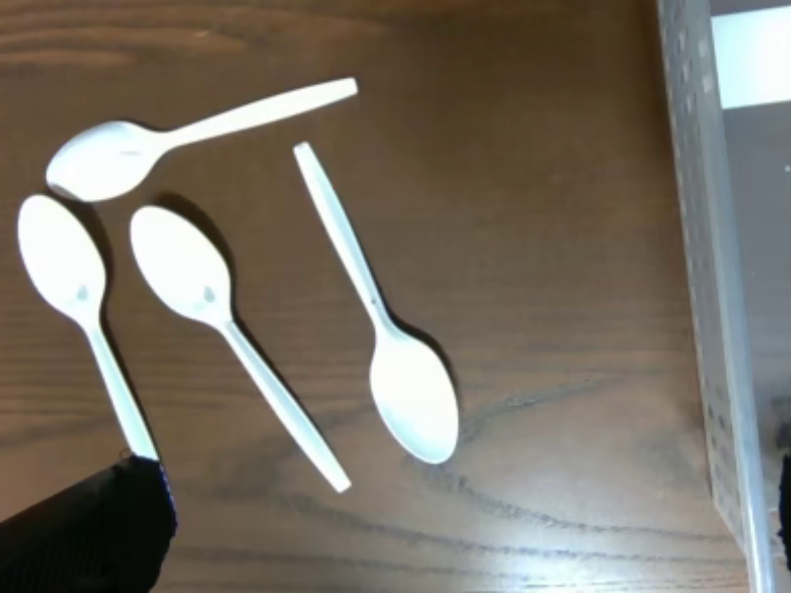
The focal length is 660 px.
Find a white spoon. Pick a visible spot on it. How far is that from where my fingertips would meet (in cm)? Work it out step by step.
Where the fingertips would meet: at (460, 495), depth ≈ 9.5 cm
White spoon: at (61, 253), depth ≈ 32.7 cm
Forward = object depth − fingertip depth = 32.7 − 9.5 = 23.2 cm
Right of the fingertips ≈ -20.3 cm
Down from the fingertips ≈ -3.9 cm
Distance = √(forward² + right² + down²) = √(23.2² + (-20.3)² + (-3.9)²) = 31.1 cm
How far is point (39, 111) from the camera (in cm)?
33.7
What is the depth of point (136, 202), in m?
0.33
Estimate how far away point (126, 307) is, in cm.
33.2
